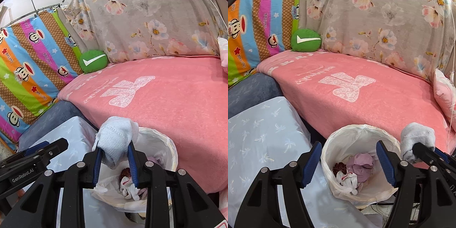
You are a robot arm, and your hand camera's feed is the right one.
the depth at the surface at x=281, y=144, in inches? 11.5 inches
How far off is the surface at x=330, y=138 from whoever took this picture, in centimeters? 31.0 centimeters
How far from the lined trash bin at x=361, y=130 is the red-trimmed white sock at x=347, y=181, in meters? 0.216 meters
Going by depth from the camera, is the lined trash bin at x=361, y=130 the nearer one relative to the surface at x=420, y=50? yep
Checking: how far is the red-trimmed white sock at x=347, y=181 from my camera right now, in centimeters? 36.9 centimeters
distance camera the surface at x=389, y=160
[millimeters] 77 millimeters
